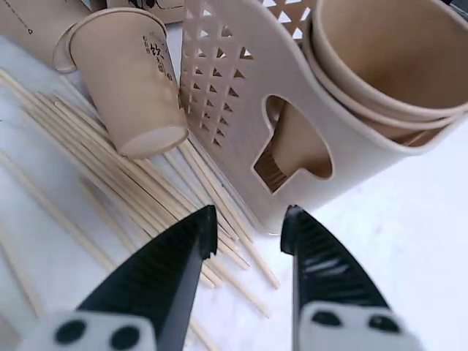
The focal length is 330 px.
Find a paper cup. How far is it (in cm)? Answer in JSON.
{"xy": [119, 53], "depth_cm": 21.4}
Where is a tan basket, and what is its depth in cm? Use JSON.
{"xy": [243, 56], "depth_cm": 16.4}
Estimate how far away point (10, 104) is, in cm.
25.5
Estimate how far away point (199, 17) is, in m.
0.174
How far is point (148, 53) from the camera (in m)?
0.219
